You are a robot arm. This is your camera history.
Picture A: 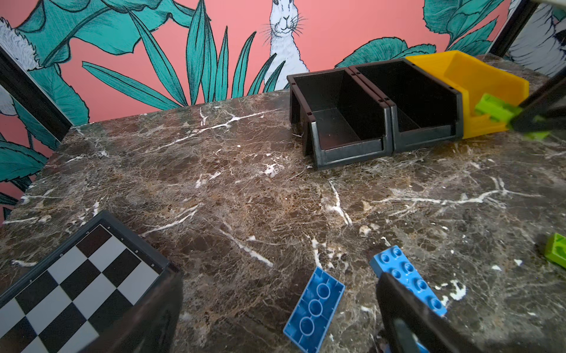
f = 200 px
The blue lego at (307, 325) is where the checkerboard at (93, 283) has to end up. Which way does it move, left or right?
right
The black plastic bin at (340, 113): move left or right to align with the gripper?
left
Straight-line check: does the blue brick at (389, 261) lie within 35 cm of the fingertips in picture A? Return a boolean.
true
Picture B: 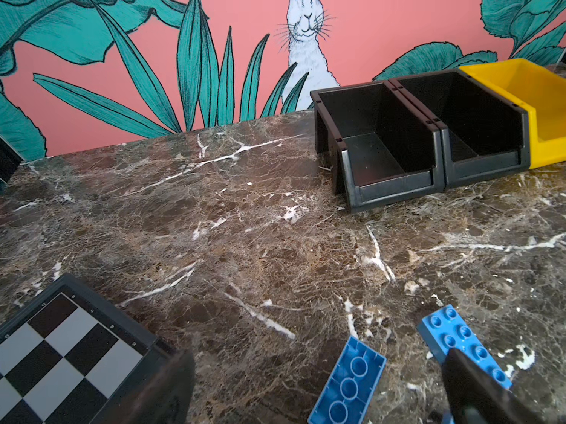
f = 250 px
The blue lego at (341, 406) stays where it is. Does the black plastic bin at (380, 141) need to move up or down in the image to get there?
down
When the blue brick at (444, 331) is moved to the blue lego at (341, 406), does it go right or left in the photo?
left
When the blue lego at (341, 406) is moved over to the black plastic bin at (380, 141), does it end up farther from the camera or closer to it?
farther
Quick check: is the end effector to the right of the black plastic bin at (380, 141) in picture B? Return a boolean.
false
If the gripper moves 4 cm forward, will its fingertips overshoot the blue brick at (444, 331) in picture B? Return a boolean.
false
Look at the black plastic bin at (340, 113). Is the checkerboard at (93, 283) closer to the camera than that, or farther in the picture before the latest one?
closer
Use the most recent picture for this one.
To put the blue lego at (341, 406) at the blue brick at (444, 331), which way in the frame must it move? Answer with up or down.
up
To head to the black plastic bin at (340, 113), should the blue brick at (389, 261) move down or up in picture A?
up
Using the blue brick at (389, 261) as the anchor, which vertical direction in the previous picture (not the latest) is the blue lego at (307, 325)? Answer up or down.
down
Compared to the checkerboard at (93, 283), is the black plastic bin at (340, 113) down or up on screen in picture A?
up
